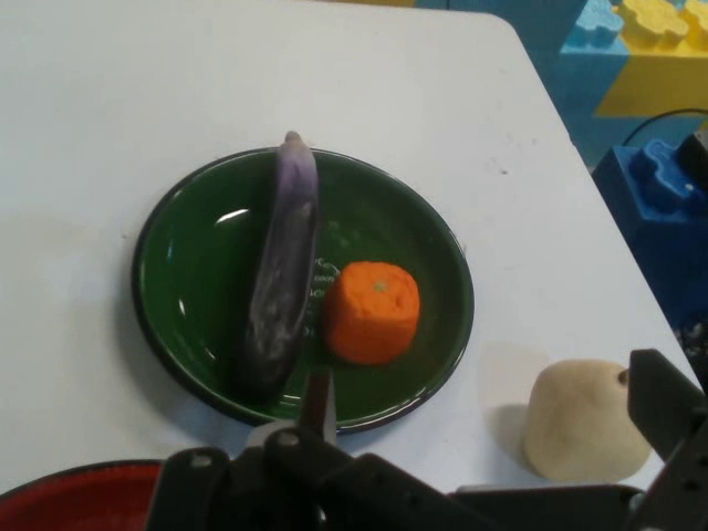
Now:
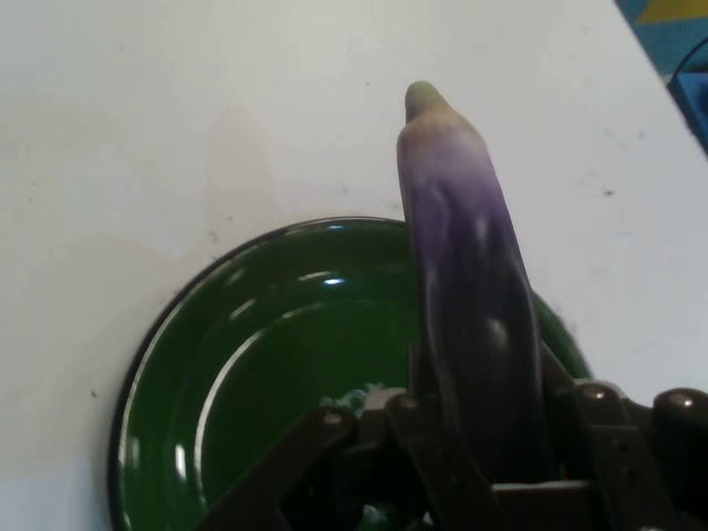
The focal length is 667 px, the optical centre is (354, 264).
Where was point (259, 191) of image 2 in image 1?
[249, 136]
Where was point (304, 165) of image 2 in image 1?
[283, 125]
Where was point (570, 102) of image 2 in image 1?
[484, 114]
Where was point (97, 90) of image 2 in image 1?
[146, 61]
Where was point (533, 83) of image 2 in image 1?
[459, 99]
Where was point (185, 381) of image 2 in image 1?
[182, 231]
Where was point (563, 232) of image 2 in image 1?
[465, 192]
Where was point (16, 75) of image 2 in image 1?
[91, 45]
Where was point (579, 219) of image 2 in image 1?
[478, 186]
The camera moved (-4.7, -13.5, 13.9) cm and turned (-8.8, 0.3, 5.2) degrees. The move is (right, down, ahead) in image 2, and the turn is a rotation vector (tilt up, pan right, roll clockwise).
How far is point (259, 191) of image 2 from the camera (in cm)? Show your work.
Match in image 1: (249, 136)
Lens distortion: small
With the camera's turn undone = (249, 136) rotated by (8.8, -0.3, -5.2) degrees = (225, 37)
Disparity in y = 37 - 191 = -154 px
Pixels from centre = 37 - 264 = -227 px
Depth = (focal length × move down - pixels from centre × move ahead) / disparity = (667 × (-13.5) - (-227) × 13.9) / (-154) = (-9004.5 - (-3155.3)) / (-154) = -5849.2 / (-154) = 38.0 cm
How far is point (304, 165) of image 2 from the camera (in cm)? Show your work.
Match in image 1: (283, 125)
Lens distortion: small
With the camera's turn undone = (283, 125) rotated by (8.8, -0.3, -5.2) degrees = (259, 21)
Disparity in y = 21 - 165 = -144 px
Pixels from centre = 21 - 264 = -243 px
Depth = (focal length × move down - pixels from centre × move ahead) / disparity = (667 × (-13.5) - (-243) × 13.9) / (-144) = (-9004.5 - (-3377.7)) / (-144) = -5626.8 / (-144) = 39.1 cm
